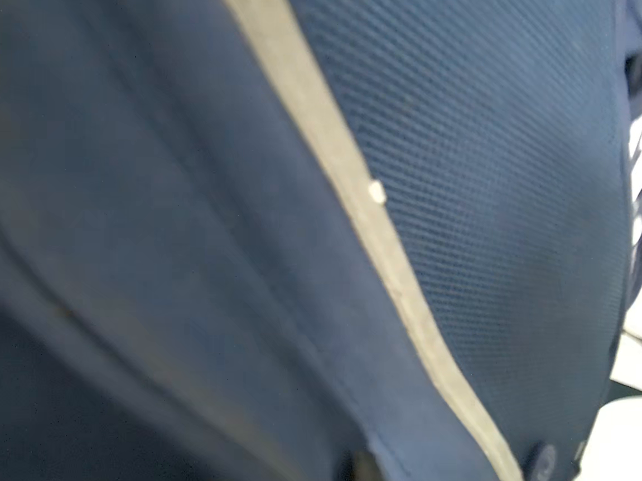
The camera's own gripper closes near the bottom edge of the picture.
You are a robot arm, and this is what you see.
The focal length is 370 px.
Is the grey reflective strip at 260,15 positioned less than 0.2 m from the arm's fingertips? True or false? True.
